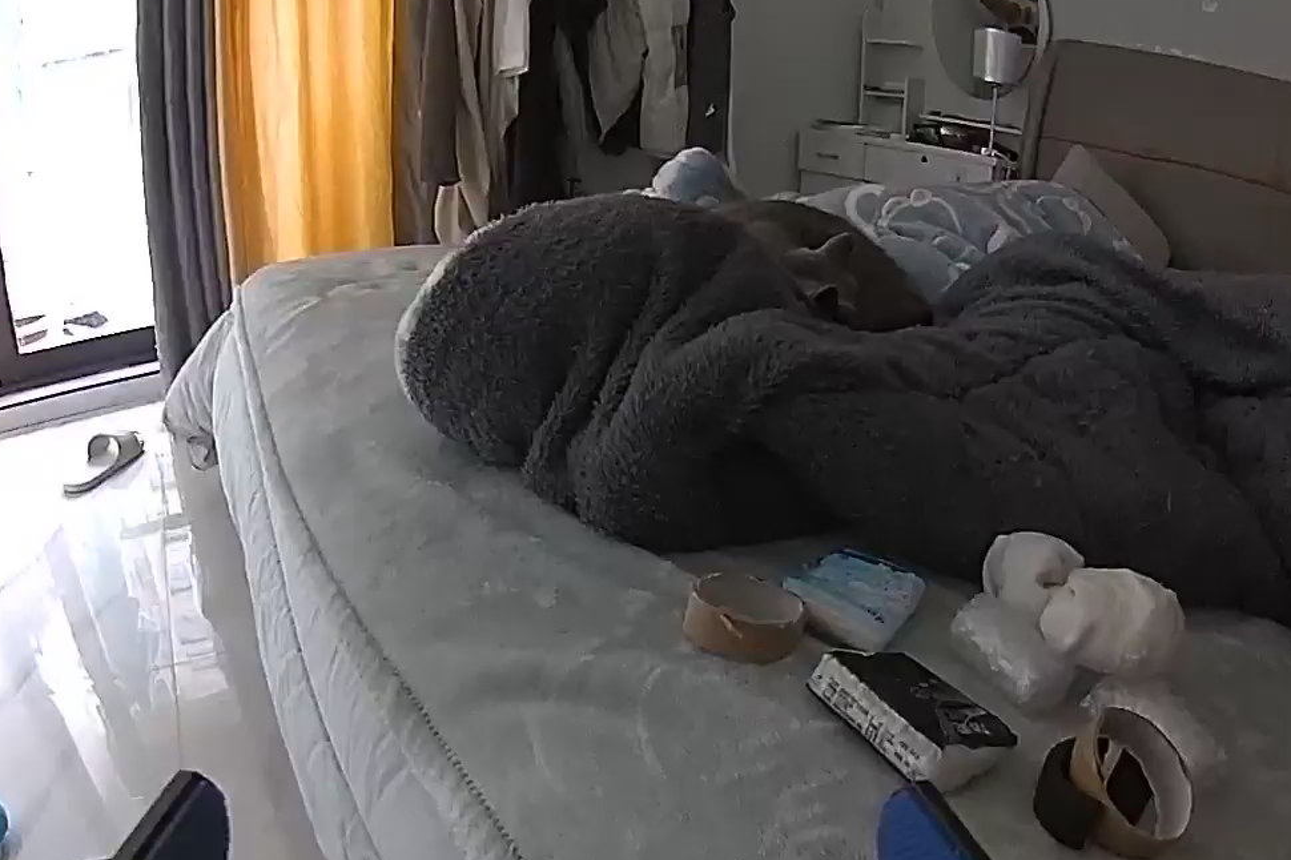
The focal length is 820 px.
If I poke the blue-white packet at (857, 594) on its right side, will it slide toward the centre of the photo?
yes

With col = 1 - int(2 * x / width), which index would the black tissue pack get, column 1 or column 0?
column 0

Suppose the blue-white packet at (857, 594) gets flicked horizontally so it crosses the whole picture before leaving. Does it go right or left?
left

